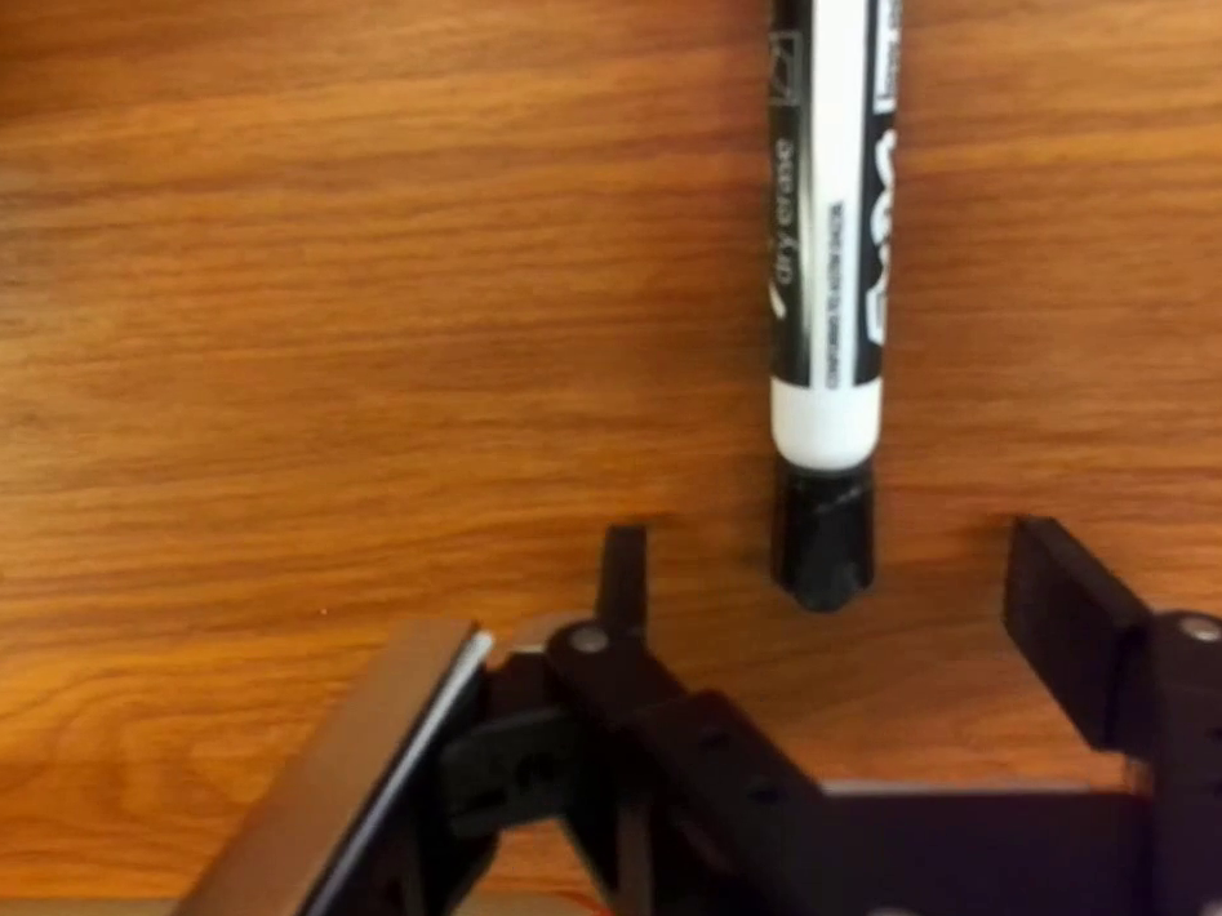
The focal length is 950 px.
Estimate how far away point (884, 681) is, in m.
0.199
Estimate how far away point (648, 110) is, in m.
0.153
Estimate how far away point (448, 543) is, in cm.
18.8
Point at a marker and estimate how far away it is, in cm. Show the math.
Pixel: (817, 524)
Edges: (770, 305), (887, 305)
Span in pixels = 887 - 770 = 117 px
Physical span: about 1.9 cm
Distance from the camera = focal length * physical span / span in pixels = 950 * 1.9 / 117 = 15.4 cm
